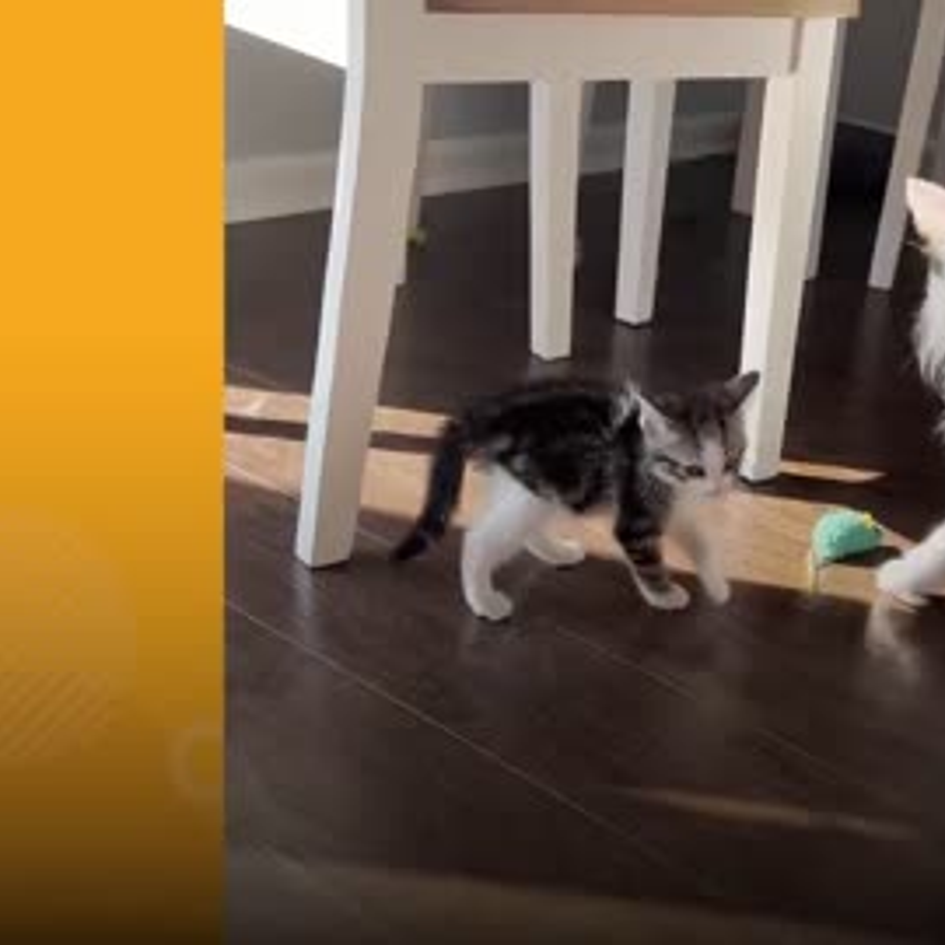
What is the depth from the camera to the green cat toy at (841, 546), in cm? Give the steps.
Opposite edges: (808, 571), (885, 529)
Actual size across the view ≈ 8.6 cm
Size in the image = √((885 - 808)² + (571 - 529)²) = 88 px
Focal length ≈ 1570 px
Depth = focal length × actual size / size in the image = 1570 × 8.6 / 88 = 153.4 cm
